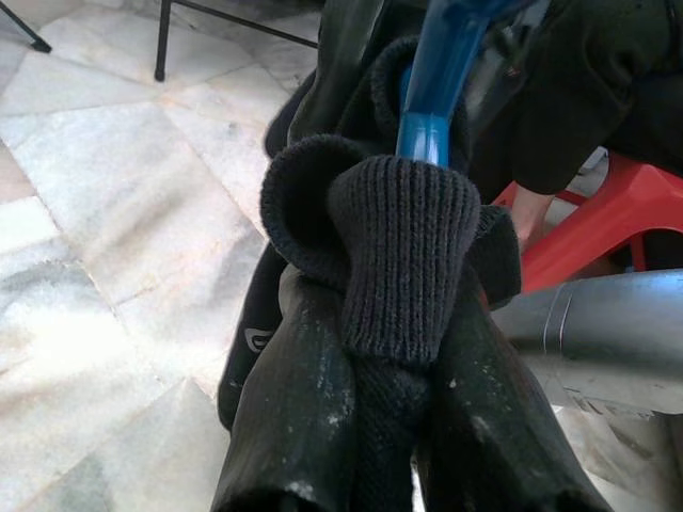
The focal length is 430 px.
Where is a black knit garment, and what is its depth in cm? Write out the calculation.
Location: (403, 213)
Edges: (366, 355), (414, 161)
Apparent size = sqrt((414 - 366)^2 + (355 - 161)^2) = 200 px
Real size ≈ 2.8 cm
Distance = focal length * real size / apparent size = 430 * 2.8 / 200 = 6.0 cm
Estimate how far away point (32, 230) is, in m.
0.783
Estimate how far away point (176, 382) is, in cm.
71.3
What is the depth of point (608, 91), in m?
0.540
